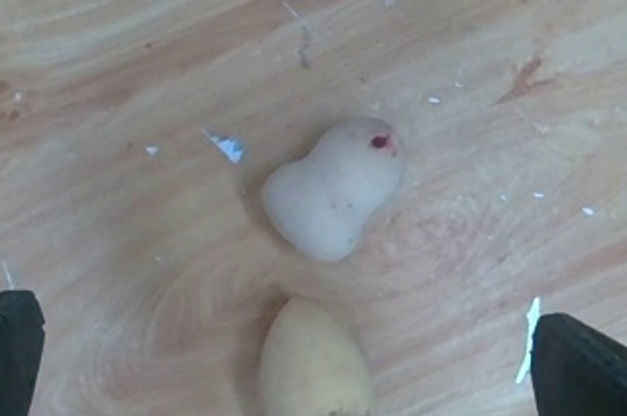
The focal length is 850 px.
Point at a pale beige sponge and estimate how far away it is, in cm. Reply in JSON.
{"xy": [317, 379], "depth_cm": 28.2}
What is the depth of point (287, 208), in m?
0.287
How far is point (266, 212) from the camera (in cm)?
31.5
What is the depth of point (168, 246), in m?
0.312
